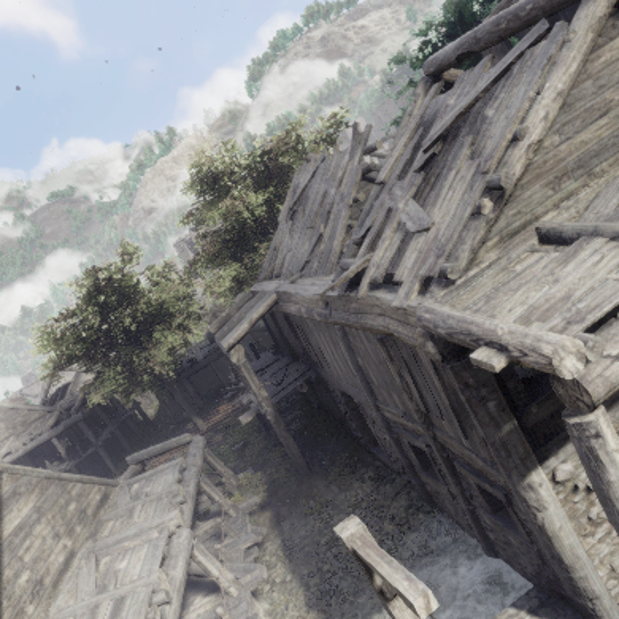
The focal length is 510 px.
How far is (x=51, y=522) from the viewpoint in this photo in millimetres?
11643

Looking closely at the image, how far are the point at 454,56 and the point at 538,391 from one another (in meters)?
7.19

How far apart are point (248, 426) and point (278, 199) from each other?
39.4 ft

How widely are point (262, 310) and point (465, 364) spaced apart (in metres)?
9.64

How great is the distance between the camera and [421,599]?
412 centimetres

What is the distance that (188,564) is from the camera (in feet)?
36.0

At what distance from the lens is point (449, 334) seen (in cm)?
696

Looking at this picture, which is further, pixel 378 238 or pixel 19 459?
pixel 19 459

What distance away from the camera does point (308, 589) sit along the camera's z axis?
43.9 feet

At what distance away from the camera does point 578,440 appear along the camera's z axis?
5754 mm

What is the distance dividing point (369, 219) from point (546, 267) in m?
4.49

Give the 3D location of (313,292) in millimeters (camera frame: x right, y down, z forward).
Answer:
(52, -370, 12835)

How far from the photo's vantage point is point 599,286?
631cm

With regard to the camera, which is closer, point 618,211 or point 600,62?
point 618,211

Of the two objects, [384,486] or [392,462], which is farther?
[384,486]

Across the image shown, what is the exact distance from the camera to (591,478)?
5.89m

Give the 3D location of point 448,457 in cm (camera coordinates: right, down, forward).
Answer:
(271, 297, 1007)

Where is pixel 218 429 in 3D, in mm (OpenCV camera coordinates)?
(-5137, 6721, 27454)

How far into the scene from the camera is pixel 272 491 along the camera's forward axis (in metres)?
17.2

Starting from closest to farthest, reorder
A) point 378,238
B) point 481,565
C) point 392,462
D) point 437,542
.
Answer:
point 378,238, point 481,565, point 437,542, point 392,462

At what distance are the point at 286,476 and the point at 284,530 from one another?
2.03m

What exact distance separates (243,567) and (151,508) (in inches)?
116

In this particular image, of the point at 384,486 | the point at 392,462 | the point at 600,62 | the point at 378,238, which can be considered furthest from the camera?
the point at 384,486
